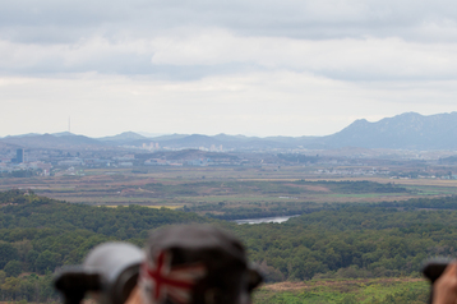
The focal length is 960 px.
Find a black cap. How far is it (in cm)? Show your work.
Location: (206, 256)
Edges: (151, 234), (261, 281)
Size in the image = sqrt((261 - 151)^2 + (281 - 234)^2) = 120 px
Real size ≈ 20.3 cm
Depth = focal length * real size / size in the image = 960 * 20.3 / 120 = 162.4 cm
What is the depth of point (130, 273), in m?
1.806
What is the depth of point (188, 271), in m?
1.620
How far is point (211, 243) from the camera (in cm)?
162.6
